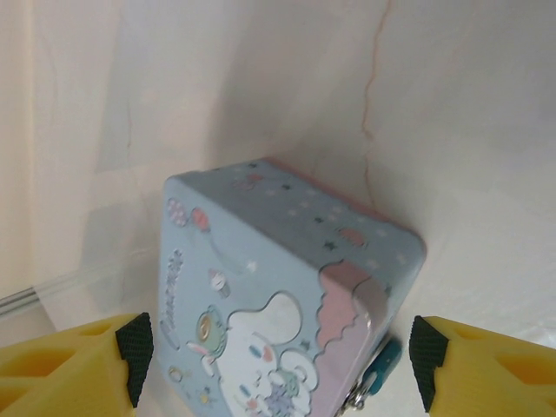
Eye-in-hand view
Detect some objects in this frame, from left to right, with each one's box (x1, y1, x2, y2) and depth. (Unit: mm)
- light blue tin box: [158, 160, 425, 417]; 148 mm
- teal keychain: [336, 338, 402, 416]; 189 mm

